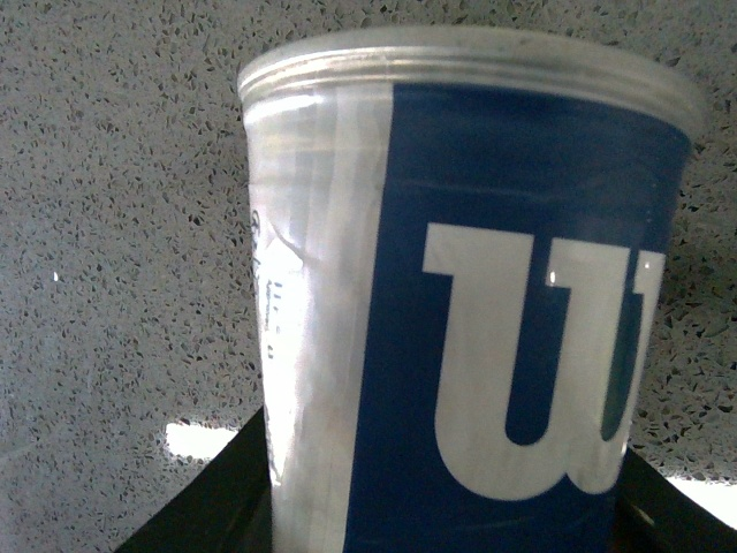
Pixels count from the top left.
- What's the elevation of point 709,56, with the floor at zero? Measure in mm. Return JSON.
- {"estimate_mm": 0}
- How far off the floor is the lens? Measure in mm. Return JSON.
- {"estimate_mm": 123}
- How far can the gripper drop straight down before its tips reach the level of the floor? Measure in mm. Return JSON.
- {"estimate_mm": 30}
